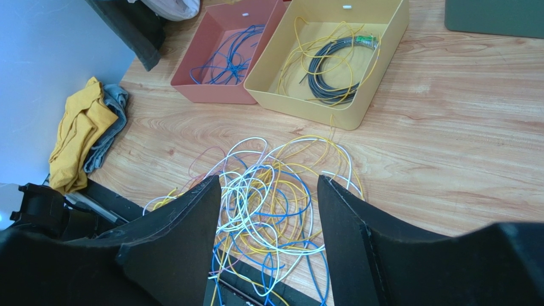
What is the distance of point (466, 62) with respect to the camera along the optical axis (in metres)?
0.346

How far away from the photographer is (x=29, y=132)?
2.205ft

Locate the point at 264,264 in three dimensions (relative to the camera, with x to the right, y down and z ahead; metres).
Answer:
(-0.005, 0.146, 0.357)

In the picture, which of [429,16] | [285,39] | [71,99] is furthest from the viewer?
[71,99]

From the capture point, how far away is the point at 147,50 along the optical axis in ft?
2.003

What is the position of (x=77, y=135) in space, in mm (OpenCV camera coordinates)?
(-430, -37, 611)

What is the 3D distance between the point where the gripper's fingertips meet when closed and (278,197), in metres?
0.244

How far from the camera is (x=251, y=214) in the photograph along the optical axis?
36.8cm

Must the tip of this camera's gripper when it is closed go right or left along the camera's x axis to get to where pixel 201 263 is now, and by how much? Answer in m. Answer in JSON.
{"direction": "left", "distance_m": 0.026}

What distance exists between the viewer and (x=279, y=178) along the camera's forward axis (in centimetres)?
40.1

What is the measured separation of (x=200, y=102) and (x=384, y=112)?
0.349 meters

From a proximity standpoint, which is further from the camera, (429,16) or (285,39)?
(285,39)

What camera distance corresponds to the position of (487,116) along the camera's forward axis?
310mm

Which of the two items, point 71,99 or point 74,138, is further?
point 71,99

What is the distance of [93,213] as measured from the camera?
1.756 feet

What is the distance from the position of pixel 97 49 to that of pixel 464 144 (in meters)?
0.873

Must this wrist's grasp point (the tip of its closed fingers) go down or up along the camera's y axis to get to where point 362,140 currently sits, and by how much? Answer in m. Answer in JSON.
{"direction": "up", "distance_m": 0.032}

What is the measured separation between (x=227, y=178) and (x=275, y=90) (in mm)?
172

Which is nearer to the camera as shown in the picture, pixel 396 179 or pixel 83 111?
pixel 396 179

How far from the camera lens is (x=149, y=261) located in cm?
6.4

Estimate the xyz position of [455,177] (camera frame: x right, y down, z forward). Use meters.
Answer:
(0.207, 0.028, 0.300)

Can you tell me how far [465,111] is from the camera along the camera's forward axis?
12.73 inches

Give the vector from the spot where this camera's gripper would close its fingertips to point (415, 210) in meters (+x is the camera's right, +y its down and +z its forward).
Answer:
(0.165, 0.048, 0.155)

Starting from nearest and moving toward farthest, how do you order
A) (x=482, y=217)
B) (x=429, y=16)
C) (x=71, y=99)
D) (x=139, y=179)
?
(x=482, y=217)
(x=429, y=16)
(x=139, y=179)
(x=71, y=99)

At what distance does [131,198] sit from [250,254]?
29.7 cm

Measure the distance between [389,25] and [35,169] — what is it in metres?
0.857

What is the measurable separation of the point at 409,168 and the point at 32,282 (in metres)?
0.352
